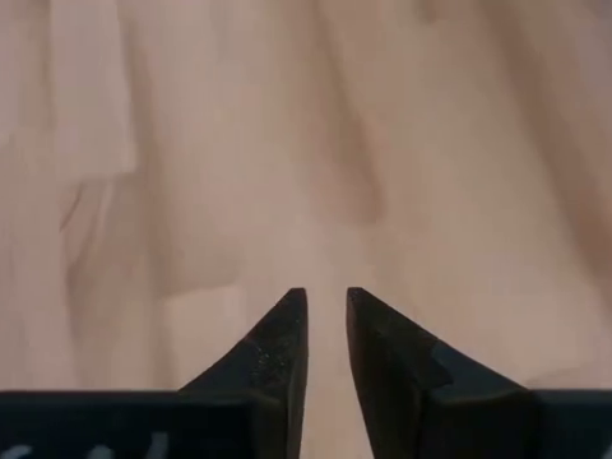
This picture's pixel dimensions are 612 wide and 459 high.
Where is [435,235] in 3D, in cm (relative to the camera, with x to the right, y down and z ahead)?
(7.5, 0.3, 24.4)

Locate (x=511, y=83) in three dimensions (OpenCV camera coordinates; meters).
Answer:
(0.139, -0.098, 0.283)

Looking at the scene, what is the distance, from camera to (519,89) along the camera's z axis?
282mm

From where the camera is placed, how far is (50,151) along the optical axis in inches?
9.34

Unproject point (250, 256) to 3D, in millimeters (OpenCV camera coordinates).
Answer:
(-31, 15, 230)

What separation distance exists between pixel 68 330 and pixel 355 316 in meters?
0.18

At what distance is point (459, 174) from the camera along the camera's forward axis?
0.26 metres

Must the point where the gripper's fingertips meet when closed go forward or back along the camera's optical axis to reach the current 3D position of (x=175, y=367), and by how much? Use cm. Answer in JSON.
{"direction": "forward", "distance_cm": 9.8}

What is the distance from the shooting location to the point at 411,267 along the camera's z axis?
0.777 feet

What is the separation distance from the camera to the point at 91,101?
0.25m

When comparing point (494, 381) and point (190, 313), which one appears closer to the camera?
point (494, 381)

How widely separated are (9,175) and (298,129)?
0.17 m

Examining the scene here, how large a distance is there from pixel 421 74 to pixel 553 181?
0.11 metres

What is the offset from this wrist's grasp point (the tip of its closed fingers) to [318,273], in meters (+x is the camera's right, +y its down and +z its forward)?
(-0.001, 0.005, 0.122)

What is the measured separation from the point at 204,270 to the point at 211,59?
5.49 inches

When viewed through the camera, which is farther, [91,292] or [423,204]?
[423,204]

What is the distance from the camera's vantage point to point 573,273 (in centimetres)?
24.5

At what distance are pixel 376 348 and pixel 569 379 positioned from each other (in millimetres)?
203

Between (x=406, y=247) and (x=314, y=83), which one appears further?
(x=314, y=83)

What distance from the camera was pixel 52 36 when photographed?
261 millimetres

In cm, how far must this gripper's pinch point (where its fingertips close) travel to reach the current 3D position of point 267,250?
12.7

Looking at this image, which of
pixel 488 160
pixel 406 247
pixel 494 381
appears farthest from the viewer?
pixel 488 160

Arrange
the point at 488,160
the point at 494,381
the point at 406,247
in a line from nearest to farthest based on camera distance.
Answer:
the point at 494,381, the point at 406,247, the point at 488,160

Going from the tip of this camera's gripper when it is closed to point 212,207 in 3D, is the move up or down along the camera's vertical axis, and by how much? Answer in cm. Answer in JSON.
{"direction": "up", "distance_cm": 3.2}

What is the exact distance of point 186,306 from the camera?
21.8cm

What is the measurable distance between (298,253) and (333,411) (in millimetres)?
84

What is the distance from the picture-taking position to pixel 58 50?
25.8 centimetres
